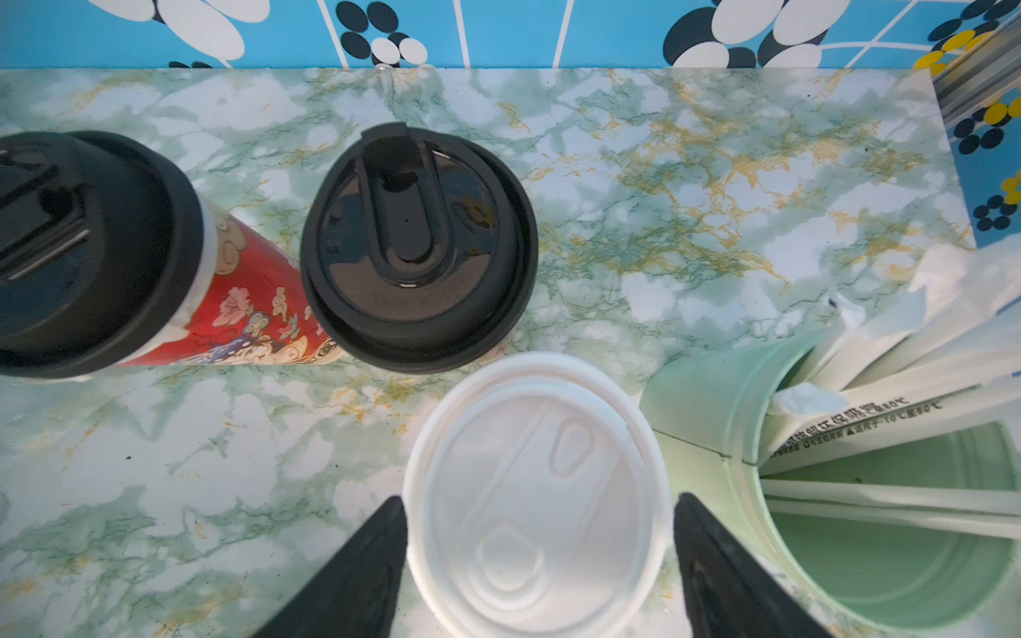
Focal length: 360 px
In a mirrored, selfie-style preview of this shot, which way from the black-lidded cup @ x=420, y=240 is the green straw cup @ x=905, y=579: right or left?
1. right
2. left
2.
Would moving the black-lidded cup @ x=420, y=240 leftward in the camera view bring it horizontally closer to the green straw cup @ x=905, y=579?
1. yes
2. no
2.
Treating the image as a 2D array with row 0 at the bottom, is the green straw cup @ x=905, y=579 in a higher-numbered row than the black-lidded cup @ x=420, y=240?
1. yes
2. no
2.
